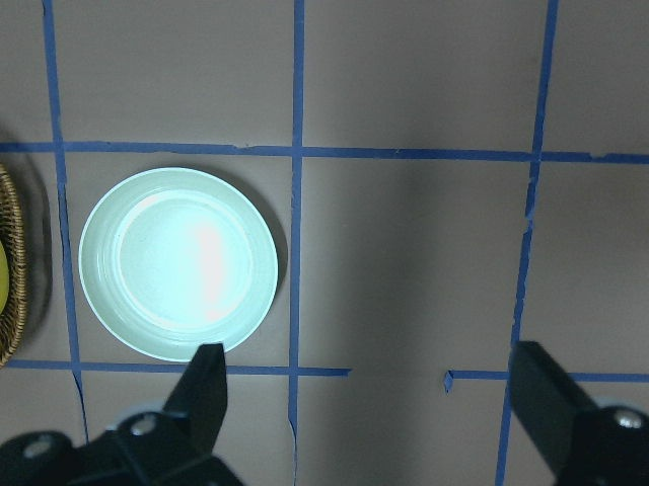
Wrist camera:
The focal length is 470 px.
Please tell me the depth of the surface at <500, 332> as seen from the camera. Give it in centimeters. A rough figure will do.
Answer: 51 centimetres.
For this image, is the surface at <267, 23> less than 57 centimetres away from the camera?
Answer: Yes
What is the distance between the surface at <500, 332> and the surface at <618, 393>, measured point to point, in centimeters? A rough figure will do.
Answer: Estimated: 16 centimetres.
nearer the camera? the surface at <618, 393> or the surface at <203, 59>
Answer: It's the surface at <203, 59>.
Depth reading at the surface at <97, 80>, in centimeters? A rough figure will do.
Answer: Roughly 46 centimetres from the viewpoint.
Estimate depth: the surface at <235, 328>. Give it in centimeters. A rough figure will do.
Answer: It's 50 centimetres away.
